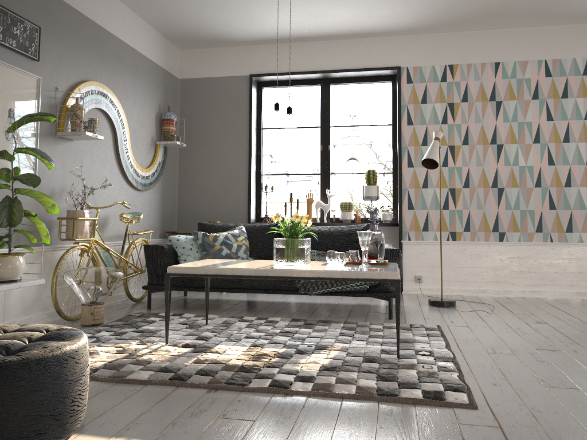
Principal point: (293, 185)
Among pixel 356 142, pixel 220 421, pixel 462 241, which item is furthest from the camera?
pixel 356 142

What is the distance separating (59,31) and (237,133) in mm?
2528

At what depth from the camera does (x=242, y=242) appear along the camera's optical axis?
15.9ft

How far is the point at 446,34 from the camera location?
5882 millimetres

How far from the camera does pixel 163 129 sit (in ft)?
19.3

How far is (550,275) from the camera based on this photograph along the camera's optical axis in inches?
215

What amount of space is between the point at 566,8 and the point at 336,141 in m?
32.1

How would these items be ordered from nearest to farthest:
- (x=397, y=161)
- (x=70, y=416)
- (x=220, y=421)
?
(x=70, y=416), (x=220, y=421), (x=397, y=161)

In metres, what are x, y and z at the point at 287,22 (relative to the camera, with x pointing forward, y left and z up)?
(5.59, 0.07, 1.80)

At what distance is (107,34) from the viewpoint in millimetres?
4868

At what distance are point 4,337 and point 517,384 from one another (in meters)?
2.31

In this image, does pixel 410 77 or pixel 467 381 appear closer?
pixel 467 381

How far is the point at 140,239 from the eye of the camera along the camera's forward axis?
5018mm

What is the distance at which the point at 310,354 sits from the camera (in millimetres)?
2958

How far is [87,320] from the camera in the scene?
3802mm

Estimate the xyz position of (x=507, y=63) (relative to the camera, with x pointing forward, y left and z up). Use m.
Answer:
(5.73, -2.41, 1.37)

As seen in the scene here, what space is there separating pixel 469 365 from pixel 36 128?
3.43 m

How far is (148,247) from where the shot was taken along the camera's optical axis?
4635 mm

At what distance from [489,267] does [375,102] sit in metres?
32.4

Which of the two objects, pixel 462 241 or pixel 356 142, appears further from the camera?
pixel 356 142

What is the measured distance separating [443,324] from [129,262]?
286 cm

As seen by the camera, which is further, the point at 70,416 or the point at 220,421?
the point at 220,421

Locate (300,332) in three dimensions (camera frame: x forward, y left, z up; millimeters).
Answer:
(3573, -50, -1038)
